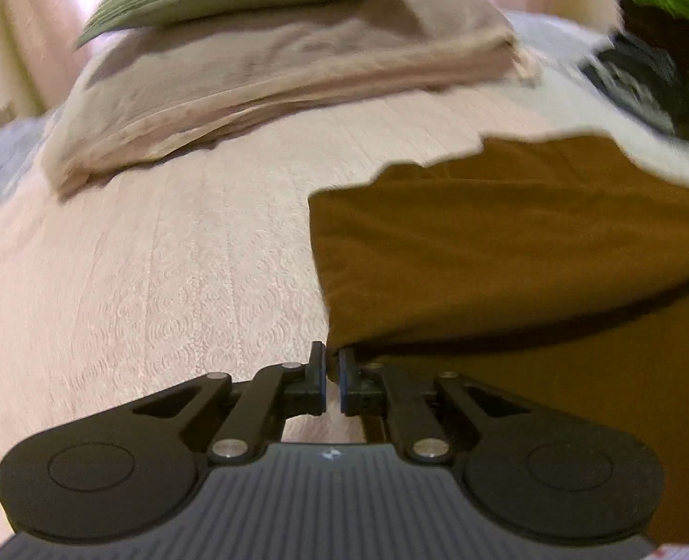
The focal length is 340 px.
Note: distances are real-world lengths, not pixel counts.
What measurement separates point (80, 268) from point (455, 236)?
34.0 cm

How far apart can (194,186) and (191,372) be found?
0.21 m

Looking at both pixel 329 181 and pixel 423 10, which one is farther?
pixel 423 10

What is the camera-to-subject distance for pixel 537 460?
0.05 m

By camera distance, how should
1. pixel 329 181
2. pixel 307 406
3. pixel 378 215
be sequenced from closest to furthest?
1. pixel 307 406
2. pixel 378 215
3. pixel 329 181

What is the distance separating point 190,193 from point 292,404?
0.957 ft

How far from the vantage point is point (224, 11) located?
32.4 centimetres

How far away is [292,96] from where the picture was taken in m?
0.37

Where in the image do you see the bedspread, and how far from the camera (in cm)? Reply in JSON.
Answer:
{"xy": [156, 274], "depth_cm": 24.6}

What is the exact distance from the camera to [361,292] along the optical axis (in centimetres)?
17.4

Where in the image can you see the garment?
[524, 250]

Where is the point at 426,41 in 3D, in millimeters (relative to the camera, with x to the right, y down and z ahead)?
(115, -325, 366)

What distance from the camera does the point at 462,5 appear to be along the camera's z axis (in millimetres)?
362

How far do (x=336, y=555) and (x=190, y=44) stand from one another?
1.598 feet

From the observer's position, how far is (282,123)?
383mm

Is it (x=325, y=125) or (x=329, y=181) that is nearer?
(x=329, y=181)

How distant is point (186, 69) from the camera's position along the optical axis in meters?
0.33

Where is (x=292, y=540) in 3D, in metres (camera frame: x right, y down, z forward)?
(-0.007, 0.039, 0.039)

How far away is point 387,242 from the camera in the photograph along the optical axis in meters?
0.19
